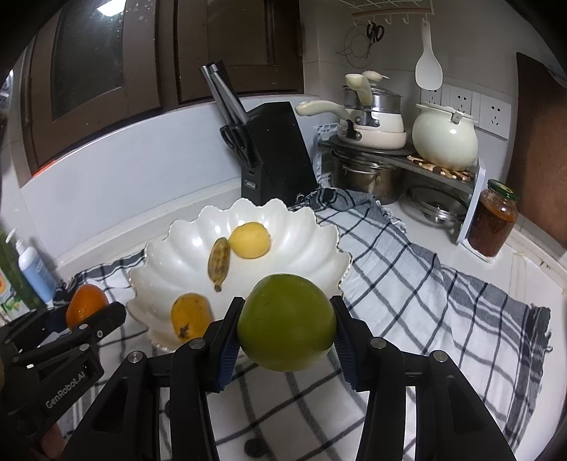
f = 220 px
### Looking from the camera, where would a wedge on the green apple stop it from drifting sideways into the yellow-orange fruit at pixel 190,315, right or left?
left

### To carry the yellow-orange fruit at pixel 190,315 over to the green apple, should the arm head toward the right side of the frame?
yes

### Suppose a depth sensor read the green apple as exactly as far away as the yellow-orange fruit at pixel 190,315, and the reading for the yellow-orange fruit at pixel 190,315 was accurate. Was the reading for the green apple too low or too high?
too high

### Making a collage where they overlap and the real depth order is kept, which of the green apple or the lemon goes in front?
the green apple

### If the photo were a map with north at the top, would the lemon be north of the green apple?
yes

